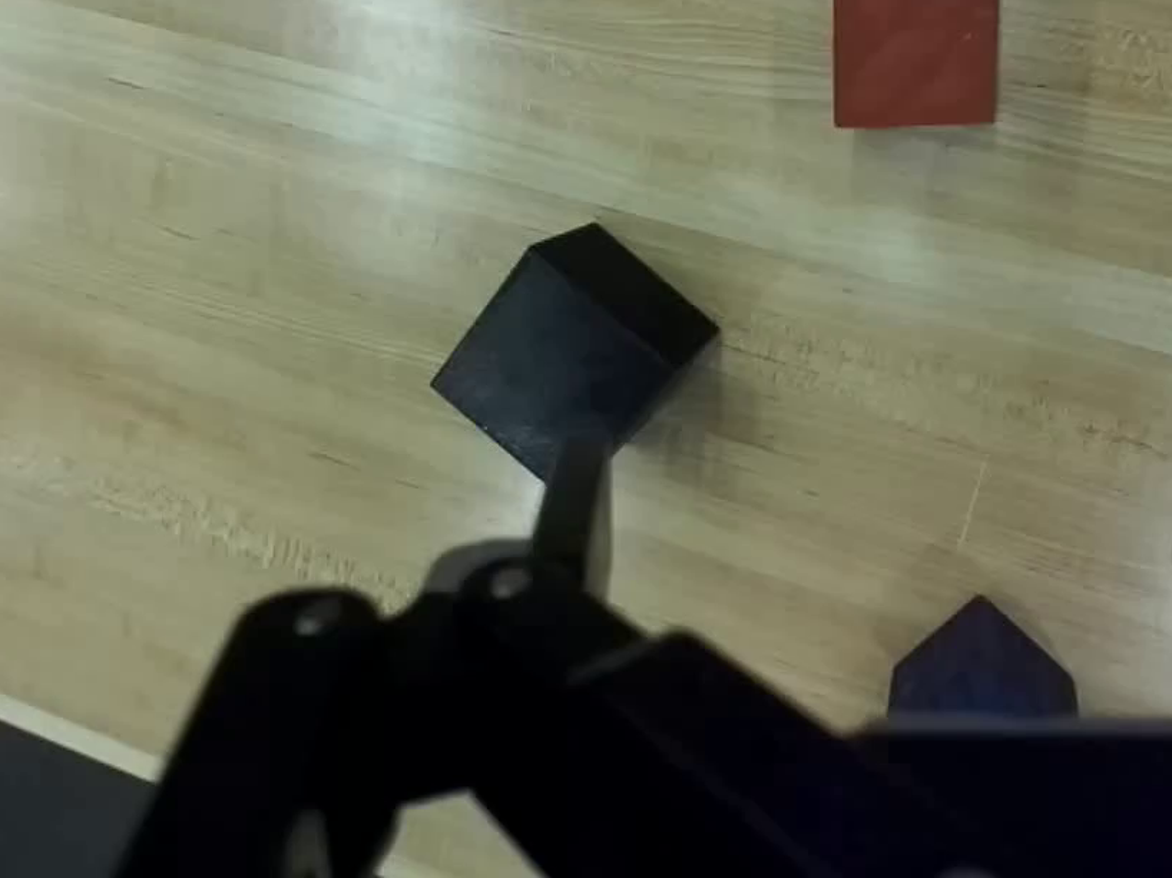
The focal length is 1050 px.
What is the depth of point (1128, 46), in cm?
35.4
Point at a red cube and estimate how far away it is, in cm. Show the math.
Location: (911, 6)
Endpoints: (833, 44), (998, 40)
Size in the image = √((998 − 833)² + (44 − 40)²) = 165 px
Actual size ≈ 4.9 cm
Distance = focal length × actual size ÷ size in the image = 1050 × 4.9 ÷ 165 = 31.2 cm
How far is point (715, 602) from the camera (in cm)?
44.6
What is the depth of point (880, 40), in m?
0.32
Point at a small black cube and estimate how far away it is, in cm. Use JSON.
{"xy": [586, 335], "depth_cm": 35.4}
